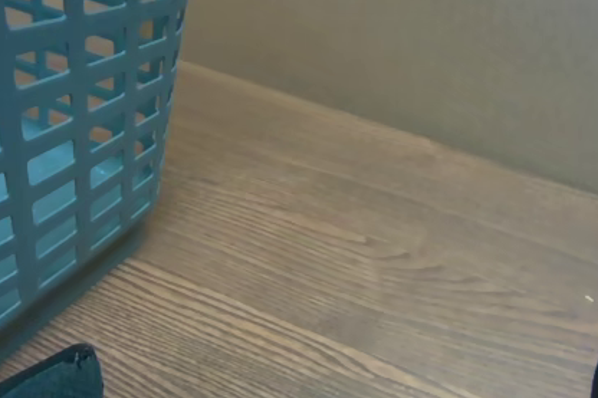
Along the tool axis, the basket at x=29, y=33 sits beyond the tool tip by eleven centimetres.
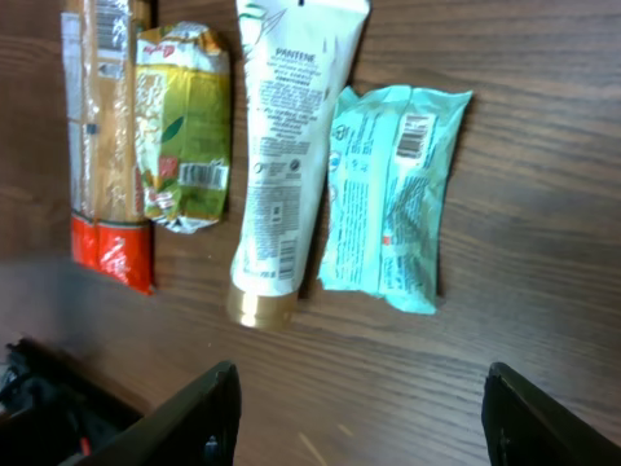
Along the tool axis, the gold cap sits beyond the tool tip by fifteen centimetres.
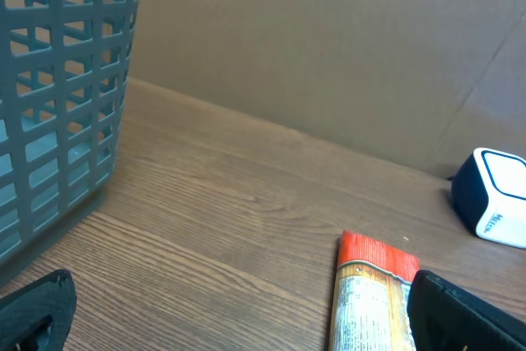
Along the tool axis, the basket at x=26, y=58 sits beyond the tool tip by eleven centimetres.
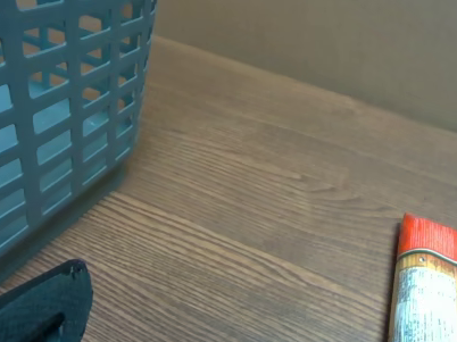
Along the tool axis, the basket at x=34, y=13 sits beyond the tool tip by eleven centimetres.
